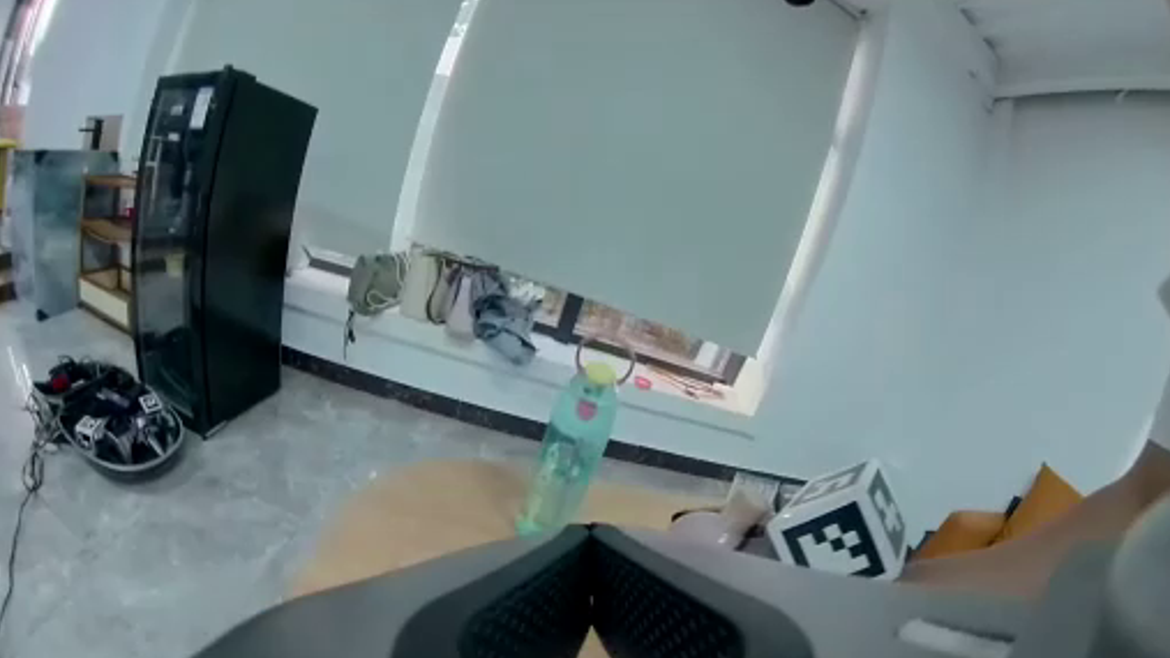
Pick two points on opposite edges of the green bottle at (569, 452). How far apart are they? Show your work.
True size ~ 6.9 cm
Opposite edges: (543, 444), (598, 462)
Size in the image = sqrt((598 - 543)**2 + (462 - 444)**2) = 58 px
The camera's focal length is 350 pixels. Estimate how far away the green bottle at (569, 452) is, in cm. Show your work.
Distance = focal length * true size / size in the image = 350 * 6.9 / 58 = 41.6 cm
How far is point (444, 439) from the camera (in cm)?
129.8
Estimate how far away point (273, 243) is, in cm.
89.3
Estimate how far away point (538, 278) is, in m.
1.487
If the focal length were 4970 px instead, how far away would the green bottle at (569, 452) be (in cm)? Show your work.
Distance = focal length * true size / size in the image = 4970 * 6.9 / 58 = 591.3 cm
